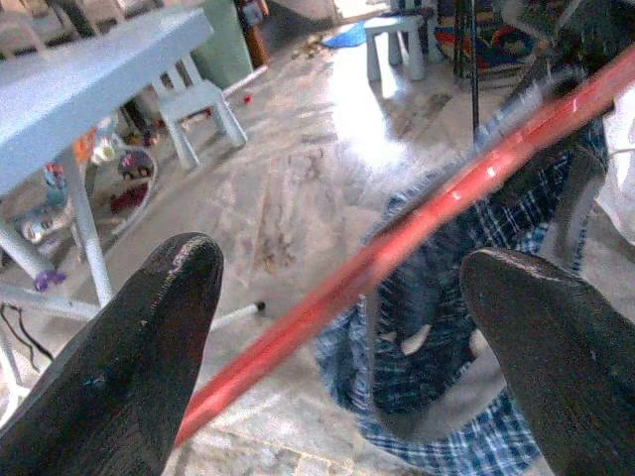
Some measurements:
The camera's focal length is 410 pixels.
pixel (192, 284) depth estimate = 3.2 inches
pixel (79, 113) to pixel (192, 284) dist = 20.8 inches
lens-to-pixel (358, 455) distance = 31.8 inches
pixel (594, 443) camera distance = 2.5 inches
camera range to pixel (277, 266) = 49.9 inches
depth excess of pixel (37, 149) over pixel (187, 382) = 14.7 inches
